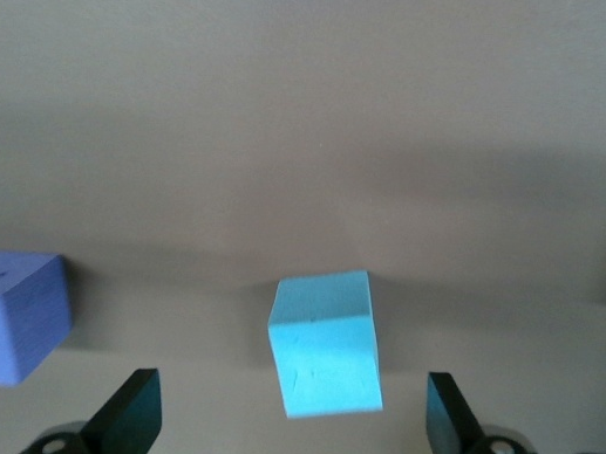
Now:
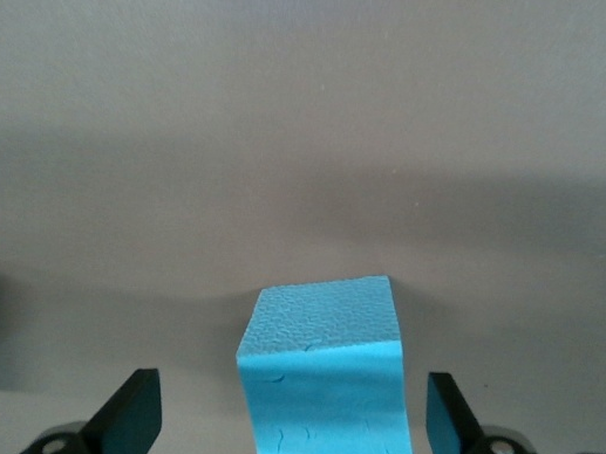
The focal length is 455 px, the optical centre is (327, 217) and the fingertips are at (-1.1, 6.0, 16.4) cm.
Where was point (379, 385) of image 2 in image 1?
[358, 343]
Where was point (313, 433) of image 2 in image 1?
[316, 373]
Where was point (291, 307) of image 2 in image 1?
[301, 293]
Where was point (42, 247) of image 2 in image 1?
[123, 251]
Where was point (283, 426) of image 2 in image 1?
[297, 369]
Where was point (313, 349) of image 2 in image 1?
[316, 321]
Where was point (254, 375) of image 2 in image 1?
[279, 337]
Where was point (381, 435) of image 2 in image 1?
[360, 374]
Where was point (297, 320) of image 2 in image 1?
[305, 301]
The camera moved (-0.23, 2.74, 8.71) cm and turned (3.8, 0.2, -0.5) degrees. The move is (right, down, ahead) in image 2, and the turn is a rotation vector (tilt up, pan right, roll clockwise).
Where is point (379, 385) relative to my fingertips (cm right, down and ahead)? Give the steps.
In image 1: (358, 343)
Lens distortion: small
Without the rotation = (358, 343) rotated by (-3.8, -0.2, 0.5) degrees = (356, 376)
Parallax in x = 356 - 379 = -23 px
Pixels from centre = 356 - 327 = 29 px
Depth = (focal length * move right - pixels from centre * move ahead) / parallax = (455 * (-0.23) - 29 * 8.71) / (-23) = (-104.65 - 252.59) / (-23) = -357.24 / (-23) = 15.5 cm
Right of the camera = (x - centre x) * depth / focal length = (379 - 327) * 15.5 / 455 = 1.8 cm
Down from the camera = (y - centre y) * depth / focal length = (385 - 217) * 15.5 / 455 = 5.7 cm
Offset = (right, down, depth) - fingertips = (1.8, 5.7, 15.5) - (-1.1, 6.0, 16.4) = (2.9, -0.3, -0.9) cm
Is that point where the fingertips would close? maybe
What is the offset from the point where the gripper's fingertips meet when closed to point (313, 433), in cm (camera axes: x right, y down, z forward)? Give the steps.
In image 1: (316, 373)
Lens distortion: small
Without the rotation = (316, 373) rotated by (-3.8, -0.2, 0.5) degrees = (313, 407)
Parallax in y = 407 - 433 = -26 px
Pixels from centre = 407 - 217 = 190 px
Depth = (focal length * move down - pixels from centre * move ahead) / parallax = (455 * 2.74 - 190 * 8.71) / (-26) = (1246.7 - 1654.9) / (-26) = -408.2 / (-26) = 15.7 cm
Right of the camera = (x - centre x) * depth / focal length = (313 - 327) * 15.7 / 455 = -0.5 cm
Down from the camera = (y - centre y) * depth / focal length = (433 - 217) * 15.7 / 455 = 7.5 cm
Offset = (right, down, depth) - fingertips = (-0.5, 7.5, 15.7) - (-1.1, 6.0, 16.4) = (0.6, 1.5, -0.7) cm
Is that point where the fingertips would close? maybe
